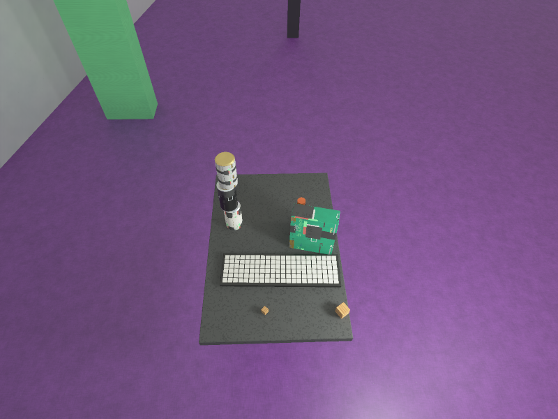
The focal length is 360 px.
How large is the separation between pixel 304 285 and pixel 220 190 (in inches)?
17.77

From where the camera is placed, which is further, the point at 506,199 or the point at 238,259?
the point at 506,199

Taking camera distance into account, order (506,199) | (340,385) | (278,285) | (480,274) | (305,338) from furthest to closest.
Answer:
(506,199)
(480,274)
(340,385)
(278,285)
(305,338)

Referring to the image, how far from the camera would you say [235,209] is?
135.7 centimetres

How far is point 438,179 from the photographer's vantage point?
8.655ft

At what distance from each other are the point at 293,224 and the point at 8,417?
1.659m

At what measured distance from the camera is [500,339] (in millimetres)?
1929

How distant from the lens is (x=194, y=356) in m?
1.863

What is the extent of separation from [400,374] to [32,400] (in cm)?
179.5

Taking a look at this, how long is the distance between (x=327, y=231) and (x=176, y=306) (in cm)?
116.2

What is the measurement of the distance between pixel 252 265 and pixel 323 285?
0.269 metres

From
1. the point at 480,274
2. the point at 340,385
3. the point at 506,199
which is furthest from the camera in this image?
the point at 506,199

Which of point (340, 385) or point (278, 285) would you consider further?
point (340, 385)

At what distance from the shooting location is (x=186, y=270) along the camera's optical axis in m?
2.167

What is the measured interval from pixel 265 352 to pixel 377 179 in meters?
1.459

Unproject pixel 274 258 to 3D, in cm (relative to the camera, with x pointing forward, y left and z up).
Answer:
(135.1, 1.7, -18.1)

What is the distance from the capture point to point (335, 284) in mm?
1290

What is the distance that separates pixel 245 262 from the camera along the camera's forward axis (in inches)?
52.66

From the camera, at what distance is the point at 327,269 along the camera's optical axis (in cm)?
132.8

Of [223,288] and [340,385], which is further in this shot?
[340,385]

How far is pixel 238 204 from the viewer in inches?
54.07

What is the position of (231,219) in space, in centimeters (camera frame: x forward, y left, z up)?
(138.6, 18.3, -3.9)

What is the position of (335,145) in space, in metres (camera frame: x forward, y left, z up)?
(2.855, -0.449, 0.504)
